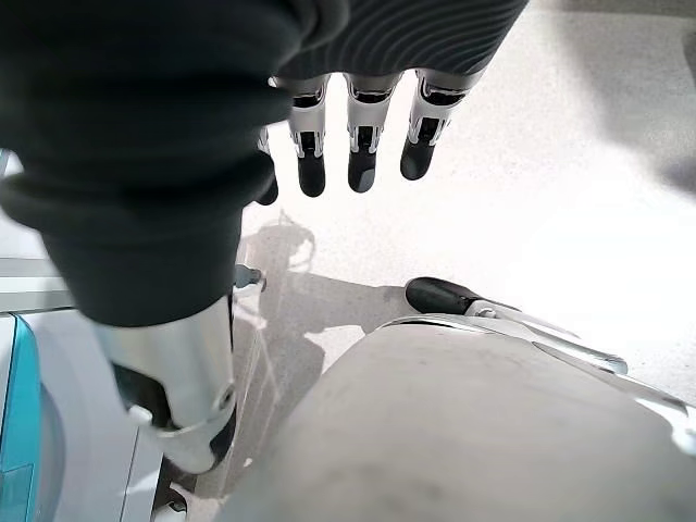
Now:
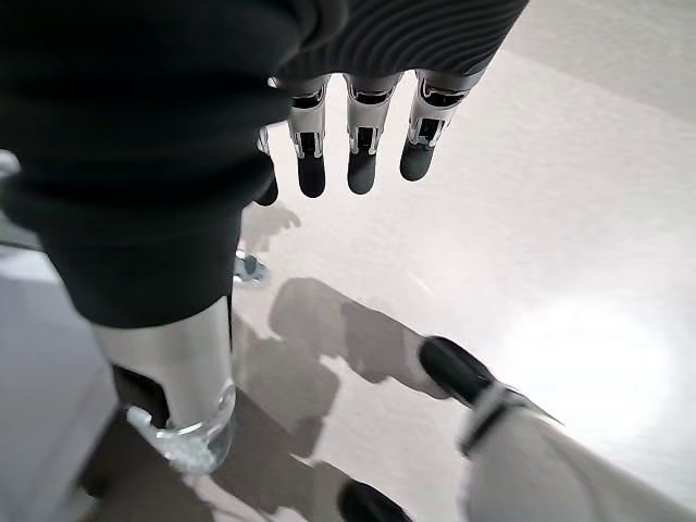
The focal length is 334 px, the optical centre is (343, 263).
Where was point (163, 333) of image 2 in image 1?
on the gripper
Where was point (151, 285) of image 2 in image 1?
on the gripper
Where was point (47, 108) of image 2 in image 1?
on the gripper
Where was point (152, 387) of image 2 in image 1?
on the gripper
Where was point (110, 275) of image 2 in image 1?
on the gripper
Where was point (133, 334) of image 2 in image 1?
on the gripper
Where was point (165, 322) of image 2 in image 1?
on the gripper
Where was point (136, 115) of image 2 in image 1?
on the gripper
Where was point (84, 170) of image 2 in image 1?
on the gripper
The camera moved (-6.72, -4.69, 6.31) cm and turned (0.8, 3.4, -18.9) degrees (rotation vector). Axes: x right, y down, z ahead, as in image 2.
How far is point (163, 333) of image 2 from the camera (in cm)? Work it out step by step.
Match in image 1: it moves with the camera, so can't triangulate
Depth by eye ≈ 6.0 cm
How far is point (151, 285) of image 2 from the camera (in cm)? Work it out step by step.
Match in image 1: it moves with the camera, so can't triangulate
Depth by eye ≈ 5.5 cm
